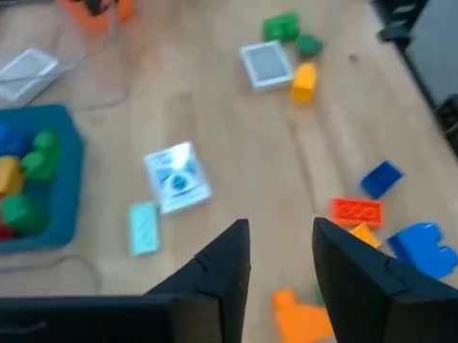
In this image, is the blue brick located at (385, 175) narrower than 4.8 cm?
[A] No
[B] Yes
=> [B]
Roughly how long would you say the orange toy located at (355, 211) is?
[A] 22.0 cm
[B] 6.4 cm
[C] 11.9 cm
[D] 3.5 cm
=> [B]
Estimate the actual length of the blue brick located at (385, 175).
[A] 5.4 cm
[B] 2.8 cm
[C] 1.4 cm
[D] 0.7 cm
=> [A]
Work out whether the orange toy located at (355, 211) or the orange dotted foam die located at (306, 75) is the more distant one.
[A] the orange toy
[B] the orange dotted foam die
=> [B]
